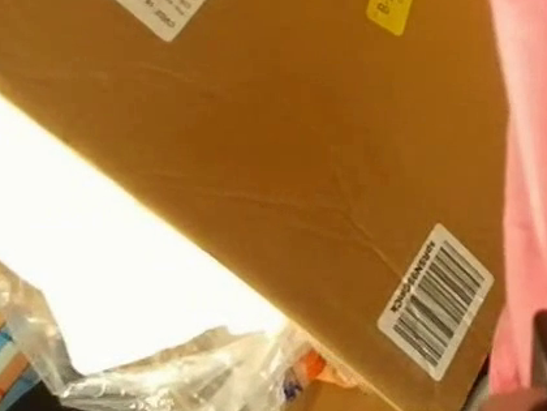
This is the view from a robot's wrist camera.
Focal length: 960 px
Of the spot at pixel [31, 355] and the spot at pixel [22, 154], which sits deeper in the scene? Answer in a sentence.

The spot at pixel [31, 355], it's more distant.

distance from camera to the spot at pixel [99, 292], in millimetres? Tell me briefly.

Looks like 619 mm.

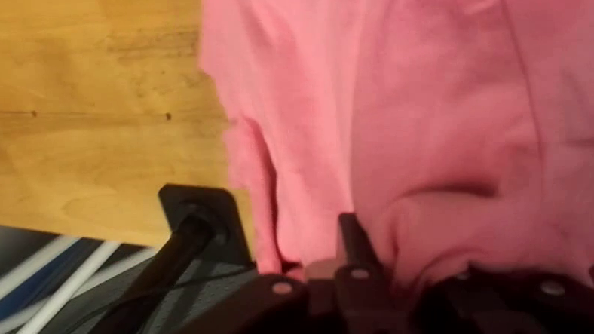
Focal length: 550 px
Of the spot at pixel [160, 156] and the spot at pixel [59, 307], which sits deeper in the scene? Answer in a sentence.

The spot at pixel [59, 307], it's more distant.

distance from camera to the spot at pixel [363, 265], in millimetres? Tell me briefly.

Looks like 132 mm.

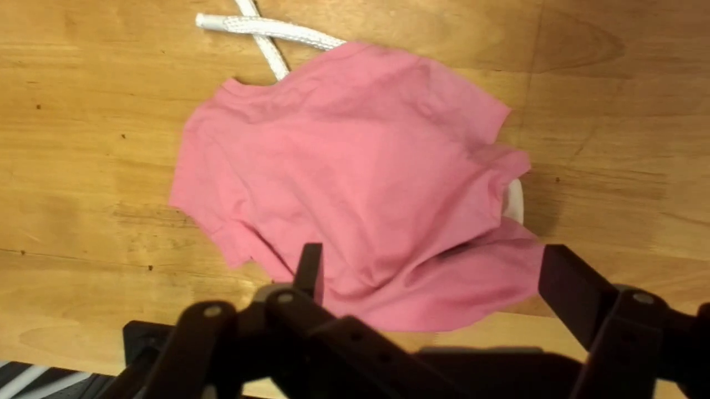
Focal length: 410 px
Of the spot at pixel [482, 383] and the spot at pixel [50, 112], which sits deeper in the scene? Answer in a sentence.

The spot at pixel [50, 112], it's more distant.

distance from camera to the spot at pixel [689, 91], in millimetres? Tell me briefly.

Looks like 340 mm.

